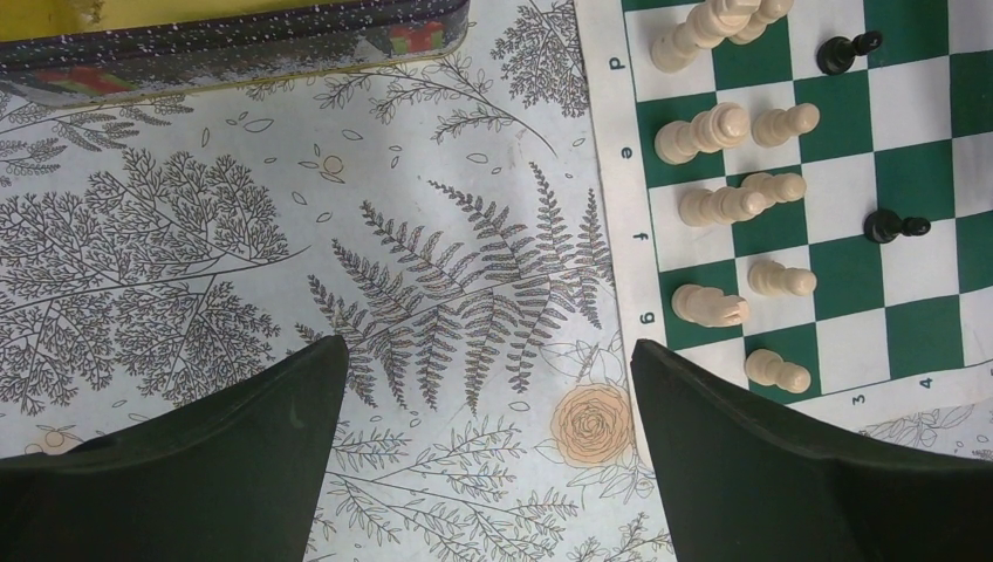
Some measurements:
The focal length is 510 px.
### how far do the fingers have to go forward to get to the chessboard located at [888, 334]
Spell it out.
six centimetres

### Looking at the image, how far left or right of the fingertips is the black chessman located at [884, 227]? Spell it out.
right: eighteen centimetres

### how far sideways is the chessboard from the tool tip
Spell it out.
right: nineteen centimetres

### sideways move needed to align with the black pawn located at [839, 49]? Spell it out.
right: fifteen centimetres

### What's the forward offset of the black pawn located at [839, 49] from the fingertips along the tool axis? Spell it out.
thirteen centimetres

### Along the gripper's pointing direction, how far is the fingertip plane from the black chessman located at [884, 227]? Spell it out.
nine centimetres

